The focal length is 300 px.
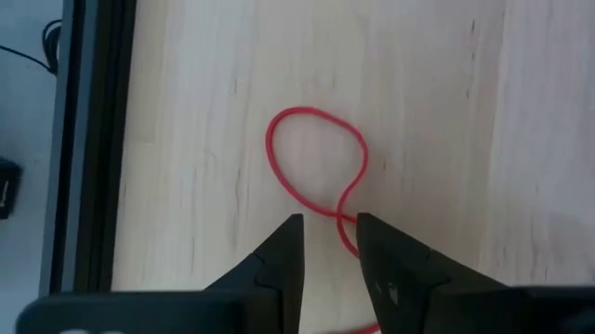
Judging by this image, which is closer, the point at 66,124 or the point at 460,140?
the point at 460,140

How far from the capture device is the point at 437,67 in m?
0.11

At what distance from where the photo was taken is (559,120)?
9.8 centimetres

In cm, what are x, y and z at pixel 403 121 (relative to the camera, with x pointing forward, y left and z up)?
(11.0, -3.8, 1.8)

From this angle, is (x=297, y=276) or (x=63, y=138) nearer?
(x=297, y=276)

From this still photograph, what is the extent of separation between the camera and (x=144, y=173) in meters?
0.14

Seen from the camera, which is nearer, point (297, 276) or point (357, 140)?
point (297, 276)

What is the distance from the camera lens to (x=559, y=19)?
0.321 ft

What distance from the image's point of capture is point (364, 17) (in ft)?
0.37

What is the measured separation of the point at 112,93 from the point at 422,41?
0.14 meters

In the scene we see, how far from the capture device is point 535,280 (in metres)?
0.10

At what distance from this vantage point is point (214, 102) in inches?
5.08

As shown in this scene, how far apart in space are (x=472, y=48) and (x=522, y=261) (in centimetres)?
7.5

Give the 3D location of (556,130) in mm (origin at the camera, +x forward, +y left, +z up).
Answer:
(98, -84, 13)

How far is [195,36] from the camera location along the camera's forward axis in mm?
131

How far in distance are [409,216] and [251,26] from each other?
9.9 cm

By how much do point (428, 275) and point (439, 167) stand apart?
0.06 metres

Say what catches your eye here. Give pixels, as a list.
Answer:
- red rubber band [311, 158]
